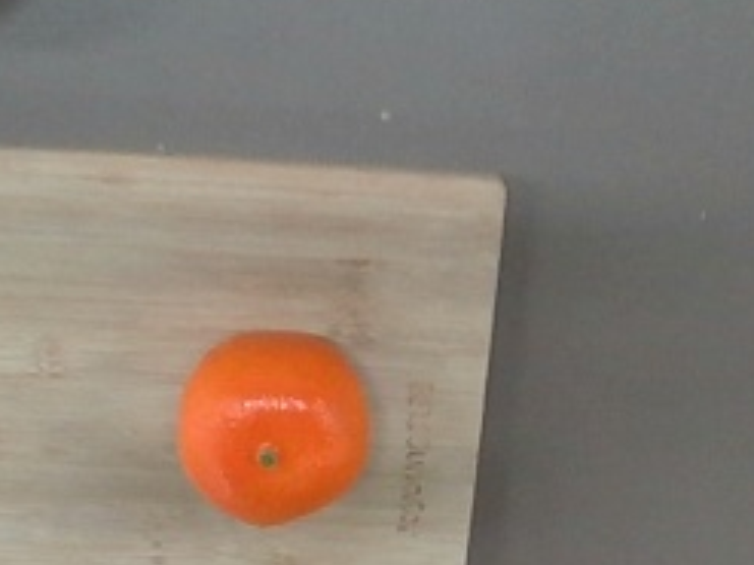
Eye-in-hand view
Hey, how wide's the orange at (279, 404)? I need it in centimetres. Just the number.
7
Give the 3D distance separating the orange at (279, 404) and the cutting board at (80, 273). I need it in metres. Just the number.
0.10
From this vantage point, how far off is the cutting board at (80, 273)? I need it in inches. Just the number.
19
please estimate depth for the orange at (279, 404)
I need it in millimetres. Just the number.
433
